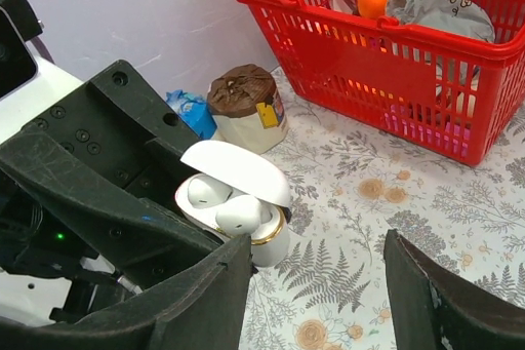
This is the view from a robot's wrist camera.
Right now, the lid at (226,161) is 0.050 m from the gripper tips.
Right now, the charging case at (244,171) is 0.041 m from the gripper tips.
Right now, the white earbud at (208,192) is 0.051 m from the gripper tips.
